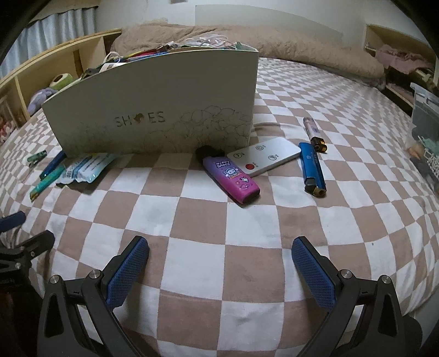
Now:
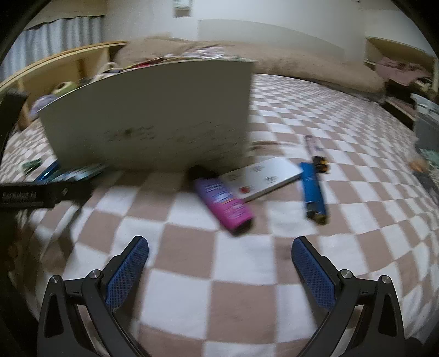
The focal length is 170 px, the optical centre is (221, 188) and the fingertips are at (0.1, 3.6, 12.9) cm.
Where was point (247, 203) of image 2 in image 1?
[252, 178]
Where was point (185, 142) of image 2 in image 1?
[193, 125]
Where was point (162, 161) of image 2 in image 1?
[170, 143]
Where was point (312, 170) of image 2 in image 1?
[311, 150]
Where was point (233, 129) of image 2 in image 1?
[238, 112]
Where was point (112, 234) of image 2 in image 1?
[130, 211]
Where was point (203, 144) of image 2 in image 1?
[211, 126]
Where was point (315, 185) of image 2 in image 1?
[313, 163]
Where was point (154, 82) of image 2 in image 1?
[162, 71]
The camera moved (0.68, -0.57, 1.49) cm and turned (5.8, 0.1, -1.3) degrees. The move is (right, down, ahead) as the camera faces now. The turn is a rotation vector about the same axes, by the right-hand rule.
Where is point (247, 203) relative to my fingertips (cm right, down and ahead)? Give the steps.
In image 1: (252, 178)
Lens distortion: small
Without the rotation = (252, 178) rotated by (-5.8, -0.1, 1.3) degrees = (252, 196)
Parallax in y = 196 − 203 = -7 px, too small to triangulate
Estimated depth ≈ 14.1 cm
Right of the camera = (x − centre x) × depth ÷ focal length = (247 − 221) × 14.1 ÷ 170 = 2.2 cm
Down from the camera = (y − centre y) × depth ÷ focal length = (203 − 188) × 14.1 ÷ 170 = 1.2 cm
Offset = (right, down, depth) − fingertips = (2.2, 1.2, 14.1) − (0.1, 3.6, 12.9) = (2.1, -2.4, 1.2) cm
Between the fingers? no
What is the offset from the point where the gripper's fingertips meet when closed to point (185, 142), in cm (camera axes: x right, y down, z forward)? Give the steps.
In image 1: (193, 125)
Lens distortion: small
Without the rotation = (193, 125) rotated by (-5.8, -0.1, 1.3) degrees = (195, 143)
Parallax in x = 195 − 185 = 10 px
Pixels from centre = 195 − 221 = -26 px
Depth = (focal length × move right − pixels from centre × move ahead) ÷ parallax = (170 × 0.68 − (-26) × 1.49) ÷ 10 = (115.6 − (-38.74)) ÷ 10 = 154.34 ÷ 10 = 15.4 cm
Right of the camera ≈ -3.4 cm
Down from the camera ≈ -4.4 cm
Offset = (right, down, depth) − fingertips = (-3.4, -4.4, 15.4) − (0.1, 3.6, 12.9) = (-3.5, -8.0, 2.5) cm
Between the fingers? no
